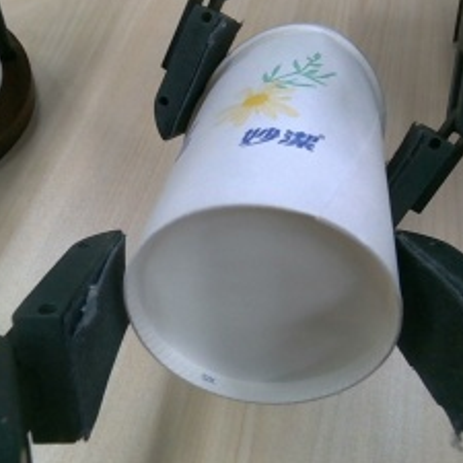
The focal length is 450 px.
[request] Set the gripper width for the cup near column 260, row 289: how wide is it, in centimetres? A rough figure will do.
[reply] about 5cm
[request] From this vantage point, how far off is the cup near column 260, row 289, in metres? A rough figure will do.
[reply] about 0.08m
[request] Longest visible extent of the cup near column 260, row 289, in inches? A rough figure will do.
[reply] about 4in
